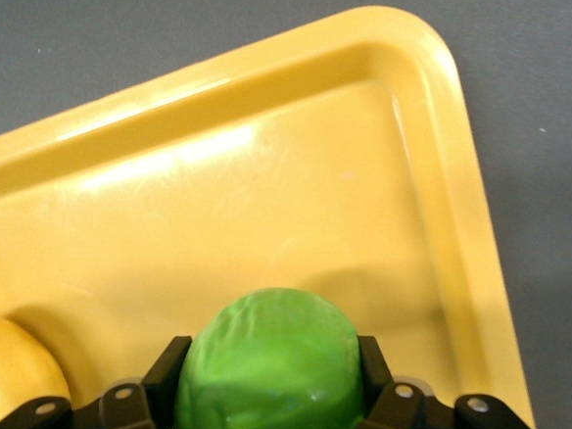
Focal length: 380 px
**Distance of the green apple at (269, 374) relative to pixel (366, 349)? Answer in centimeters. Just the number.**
4.1

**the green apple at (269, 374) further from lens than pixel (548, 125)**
no

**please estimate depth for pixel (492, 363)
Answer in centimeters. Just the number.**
16.9

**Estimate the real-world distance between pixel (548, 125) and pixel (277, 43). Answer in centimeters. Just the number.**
13.6

